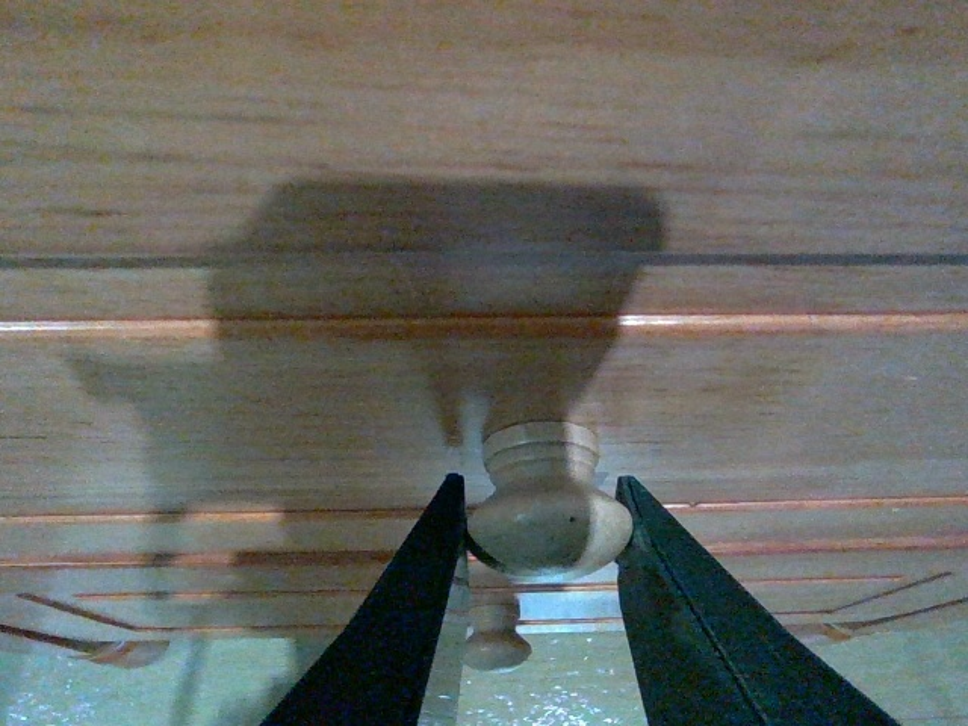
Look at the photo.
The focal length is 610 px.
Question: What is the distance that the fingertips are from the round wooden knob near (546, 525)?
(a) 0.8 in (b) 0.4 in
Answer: (a)

